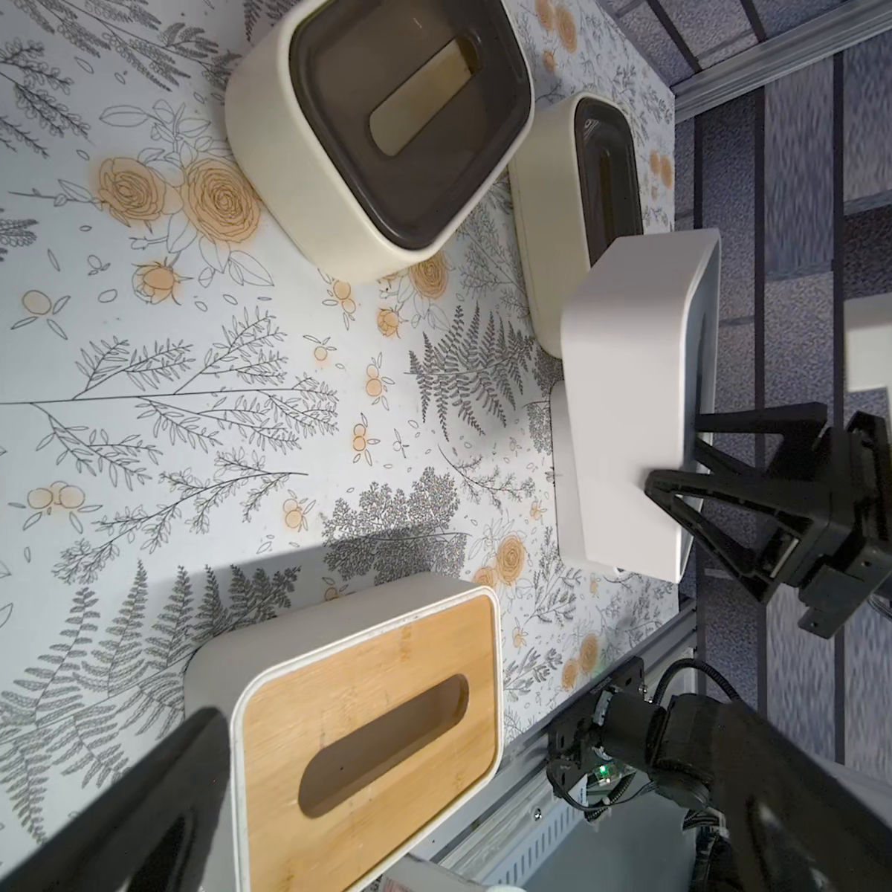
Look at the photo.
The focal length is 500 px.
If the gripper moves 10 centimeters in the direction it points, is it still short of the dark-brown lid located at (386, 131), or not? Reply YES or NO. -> YES
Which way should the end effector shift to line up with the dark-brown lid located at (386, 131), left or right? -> Left
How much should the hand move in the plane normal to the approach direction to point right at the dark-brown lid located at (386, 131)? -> Left 4.1 centimeters and up 10.6 centimeters
